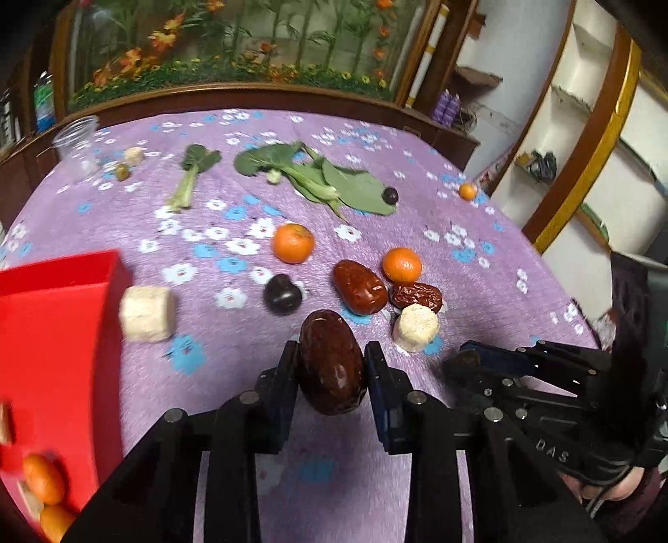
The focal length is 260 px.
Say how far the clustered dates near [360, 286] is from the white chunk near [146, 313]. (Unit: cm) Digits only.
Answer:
14.0
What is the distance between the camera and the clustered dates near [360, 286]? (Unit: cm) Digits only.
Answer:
17.6
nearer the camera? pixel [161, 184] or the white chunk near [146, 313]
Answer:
white chunk near [146, 313]
